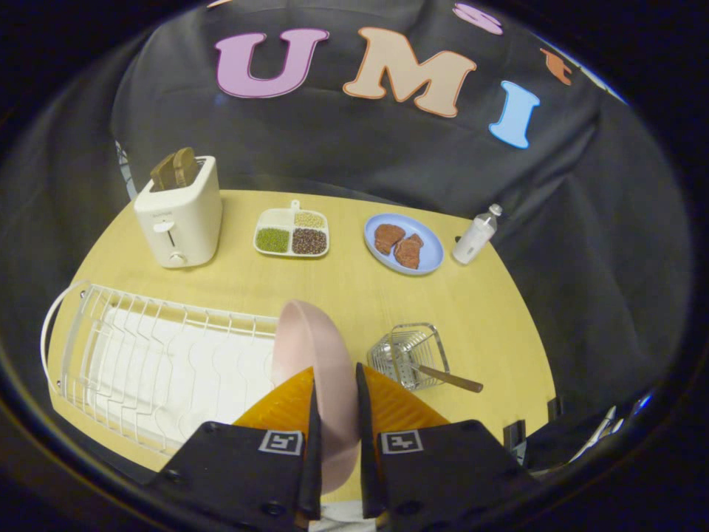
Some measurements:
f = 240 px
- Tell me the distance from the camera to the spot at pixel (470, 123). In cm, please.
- 55.8 cm
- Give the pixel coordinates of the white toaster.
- (179, 214)
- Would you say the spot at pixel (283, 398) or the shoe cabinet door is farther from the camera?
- I don't see any shoe cabinet door in this image.
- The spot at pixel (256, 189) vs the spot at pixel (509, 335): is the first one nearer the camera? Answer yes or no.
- no
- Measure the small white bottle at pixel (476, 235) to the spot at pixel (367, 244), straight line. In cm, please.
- 26.1 cm
